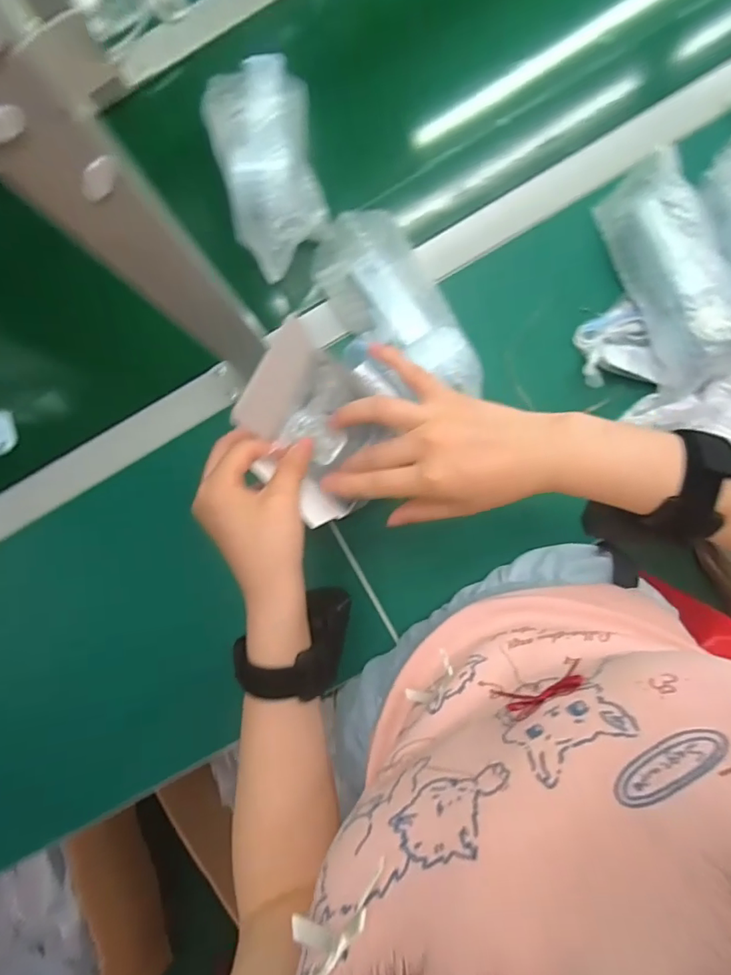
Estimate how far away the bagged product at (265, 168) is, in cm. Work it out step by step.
Edges: (223, 73), (281, 279)
Actual size ≈ 20.3 cm
Size in the image = √((281 − 223)² + (279 − 73)²) = 214 px
Focal length ≈ 530 px
Depth = focal length × actual size ÷ size in the image = 530 × 20.3 ÷ 214 = 50.3 cm
